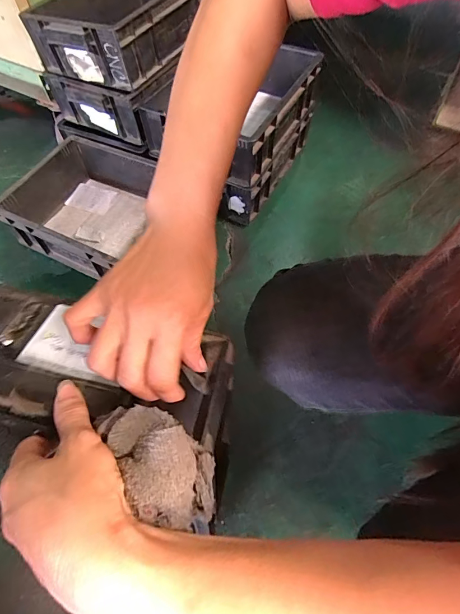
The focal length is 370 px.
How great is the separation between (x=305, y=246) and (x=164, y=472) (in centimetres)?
62.6

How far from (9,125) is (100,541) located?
119.1 centimetres

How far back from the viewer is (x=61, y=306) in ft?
1.120

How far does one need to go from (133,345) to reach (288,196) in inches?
26.19

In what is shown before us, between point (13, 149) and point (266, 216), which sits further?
point (13, 149)

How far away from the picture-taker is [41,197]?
783mm

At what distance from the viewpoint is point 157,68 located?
660mm

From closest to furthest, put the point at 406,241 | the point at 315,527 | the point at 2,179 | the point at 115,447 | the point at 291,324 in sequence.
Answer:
the point at 115,447, the point at 291,324, the point at 315,527, the point at 406,241, the point at 2,179

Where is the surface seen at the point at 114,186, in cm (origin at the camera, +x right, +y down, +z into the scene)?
(-27.6, -29.2, 83.7)

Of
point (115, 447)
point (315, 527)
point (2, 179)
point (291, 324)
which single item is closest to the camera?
point (115, 447)

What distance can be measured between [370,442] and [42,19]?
2.940 ft

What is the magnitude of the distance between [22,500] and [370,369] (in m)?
0.258

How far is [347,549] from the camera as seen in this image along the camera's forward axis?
198 mm

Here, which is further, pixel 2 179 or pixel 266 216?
pixel 2 179

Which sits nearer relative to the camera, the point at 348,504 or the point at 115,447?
the point at 115,447

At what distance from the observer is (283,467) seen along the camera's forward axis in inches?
22.65

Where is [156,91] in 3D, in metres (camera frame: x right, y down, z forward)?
(-0.145, -0.424, 0.667)

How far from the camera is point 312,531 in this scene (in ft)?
1.759

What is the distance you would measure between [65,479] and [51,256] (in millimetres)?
659

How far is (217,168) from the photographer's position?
24.8 centimetres

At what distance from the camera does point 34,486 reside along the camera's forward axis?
20.1cm

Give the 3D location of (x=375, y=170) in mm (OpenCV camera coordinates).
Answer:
(339, -326, 838)

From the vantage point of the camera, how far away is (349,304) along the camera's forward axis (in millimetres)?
325
